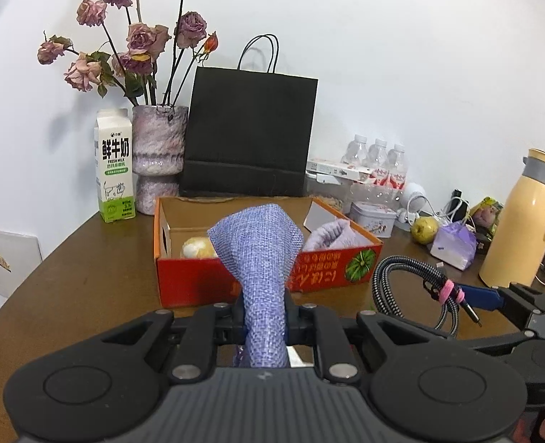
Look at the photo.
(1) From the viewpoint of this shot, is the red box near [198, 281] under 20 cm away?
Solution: no
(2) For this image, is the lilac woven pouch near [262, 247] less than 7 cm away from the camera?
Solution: no
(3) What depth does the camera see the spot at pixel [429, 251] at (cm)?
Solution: 56.8 cm
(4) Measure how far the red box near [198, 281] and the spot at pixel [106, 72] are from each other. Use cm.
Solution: 45.8 cm
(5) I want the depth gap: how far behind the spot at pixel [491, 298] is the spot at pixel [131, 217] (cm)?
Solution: 36.3 cm
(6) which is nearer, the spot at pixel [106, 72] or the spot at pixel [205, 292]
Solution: the spot at pixel [205, 292]
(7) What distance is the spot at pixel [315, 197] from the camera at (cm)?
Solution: 60.0 cm
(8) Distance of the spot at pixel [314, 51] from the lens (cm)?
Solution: 56.2 cm
